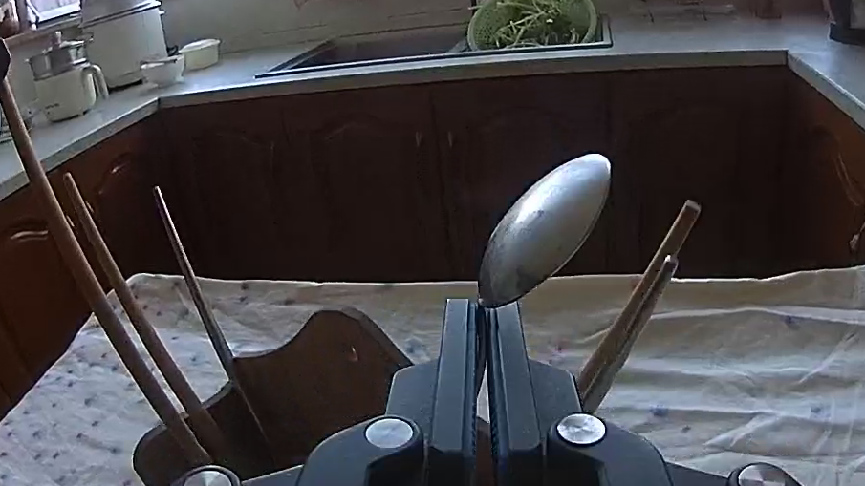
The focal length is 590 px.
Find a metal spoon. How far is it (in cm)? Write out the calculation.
Pixel: (553, 217)
Edge pixels: (514, 204), (572, 255)
Size in the image = √((572 − 514)² + (255 − 204)²) = 77 px
Real size ≈ 1.6 cm
Depth = focal length × real size / size in the image = 590 × 1.6 / 77 = 12.3 cm
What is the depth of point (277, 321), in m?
0.478
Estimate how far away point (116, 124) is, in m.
1.173
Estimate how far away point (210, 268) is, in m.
1.491
